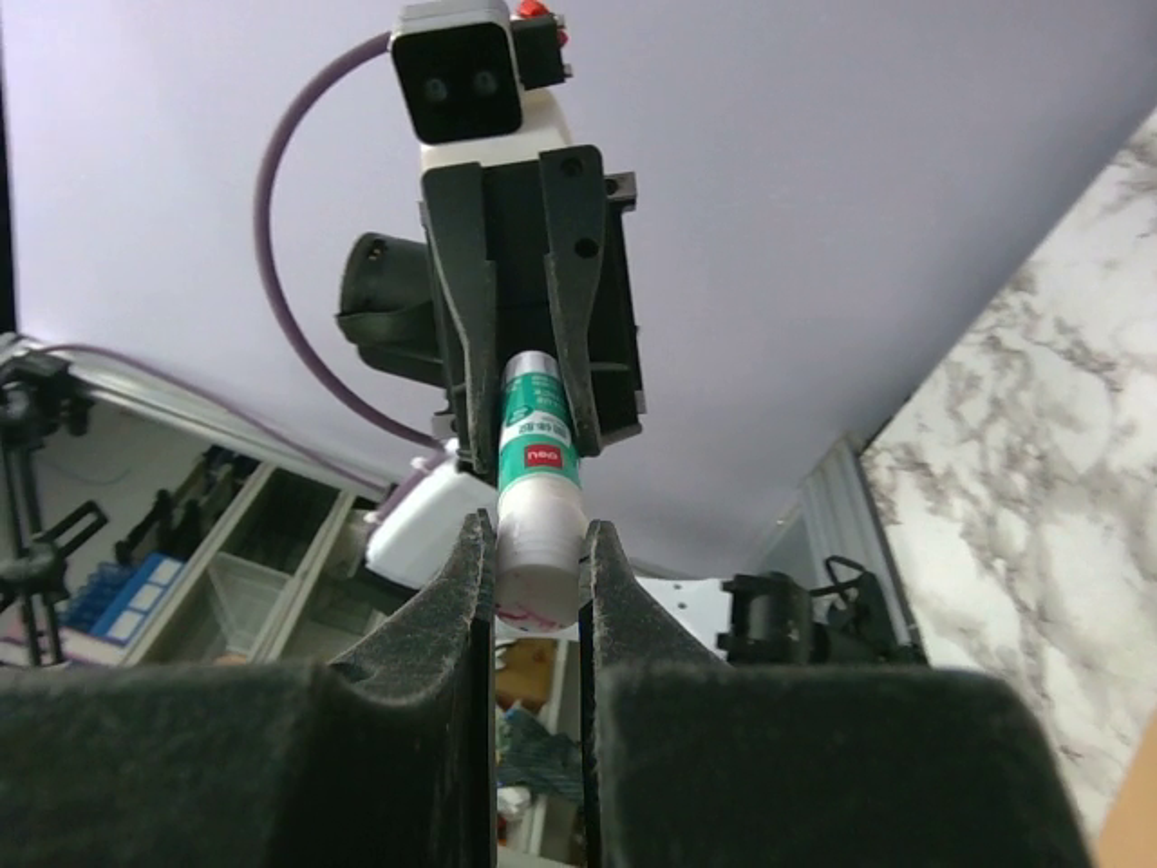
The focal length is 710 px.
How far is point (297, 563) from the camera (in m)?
2.52
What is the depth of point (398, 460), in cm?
87.0
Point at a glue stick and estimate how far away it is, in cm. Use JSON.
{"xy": [539, 496], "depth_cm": 14.6}
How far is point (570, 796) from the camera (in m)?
2.18
